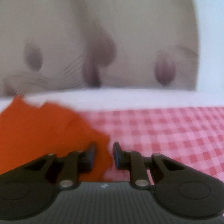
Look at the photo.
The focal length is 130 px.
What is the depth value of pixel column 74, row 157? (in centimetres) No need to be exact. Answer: 8 cm
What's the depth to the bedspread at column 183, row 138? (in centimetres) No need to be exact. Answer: 17 cm
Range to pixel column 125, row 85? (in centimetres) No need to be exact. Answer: 28 cm
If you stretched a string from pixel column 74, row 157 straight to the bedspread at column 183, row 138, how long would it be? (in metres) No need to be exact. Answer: 0.16 m
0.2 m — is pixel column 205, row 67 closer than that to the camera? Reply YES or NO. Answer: NO
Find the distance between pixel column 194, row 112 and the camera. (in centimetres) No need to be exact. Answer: 21 cm
